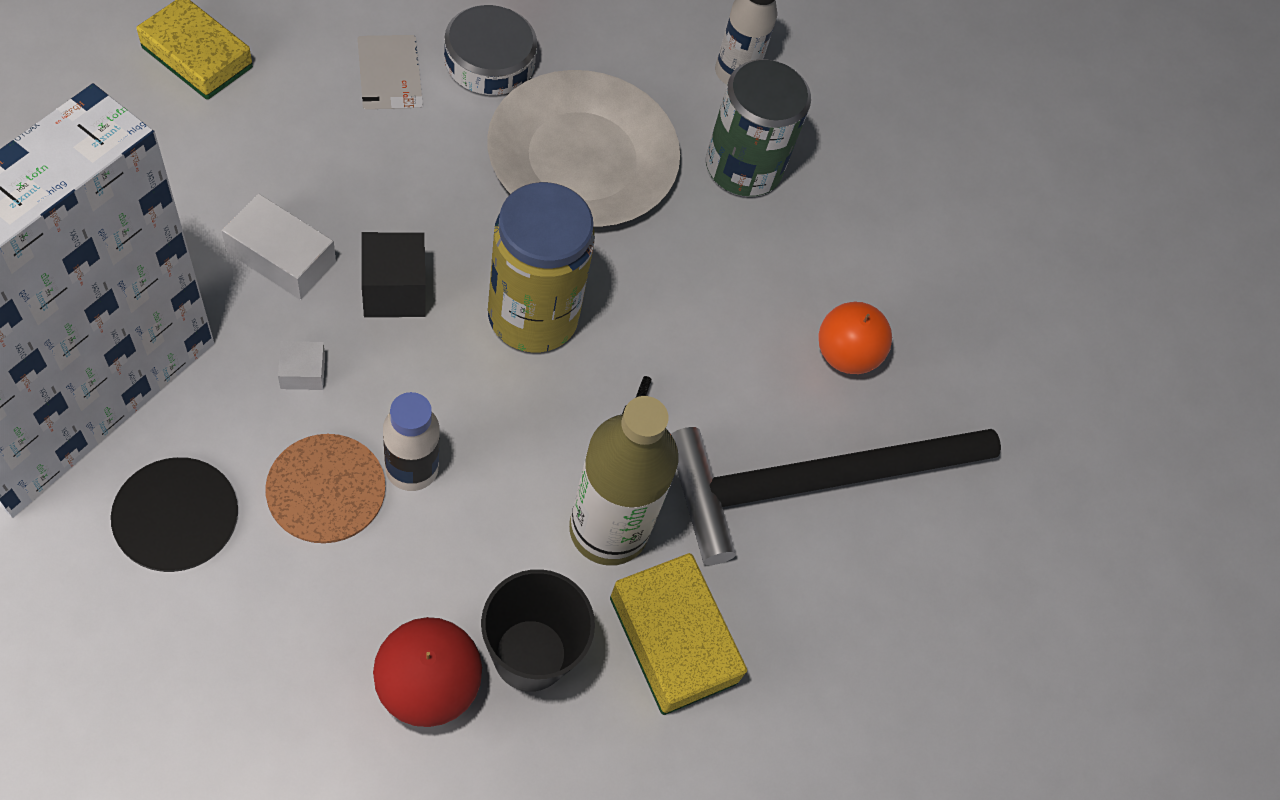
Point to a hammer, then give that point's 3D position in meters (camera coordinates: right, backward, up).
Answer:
(804,477), at (0.133, -1.089, -0.063)

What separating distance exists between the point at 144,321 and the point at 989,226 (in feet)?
2.471

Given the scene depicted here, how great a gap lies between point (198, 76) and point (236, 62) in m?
0.038

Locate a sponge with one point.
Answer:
(677,633)

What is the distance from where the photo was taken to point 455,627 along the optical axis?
960 mm

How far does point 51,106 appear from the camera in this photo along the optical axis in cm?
117.7

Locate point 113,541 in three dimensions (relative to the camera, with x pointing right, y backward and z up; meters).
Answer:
(-0.395, -1.010, -0.106)

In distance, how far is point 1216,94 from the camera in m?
1.384

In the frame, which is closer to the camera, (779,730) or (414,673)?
(414,673)

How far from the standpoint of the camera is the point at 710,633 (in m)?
1.005

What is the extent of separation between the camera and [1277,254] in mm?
1299

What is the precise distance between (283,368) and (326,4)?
403mm

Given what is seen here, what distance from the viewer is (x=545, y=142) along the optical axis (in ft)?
4.035

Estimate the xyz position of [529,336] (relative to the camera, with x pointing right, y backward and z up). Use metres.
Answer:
(-0.091, -1.104, 0.052)

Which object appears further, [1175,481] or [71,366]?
[1175,481]

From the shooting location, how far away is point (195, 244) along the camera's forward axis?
113.5cm

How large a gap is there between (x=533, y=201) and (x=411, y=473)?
0.749 ft

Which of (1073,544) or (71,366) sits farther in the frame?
(1073,544)

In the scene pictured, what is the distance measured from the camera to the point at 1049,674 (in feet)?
3.506
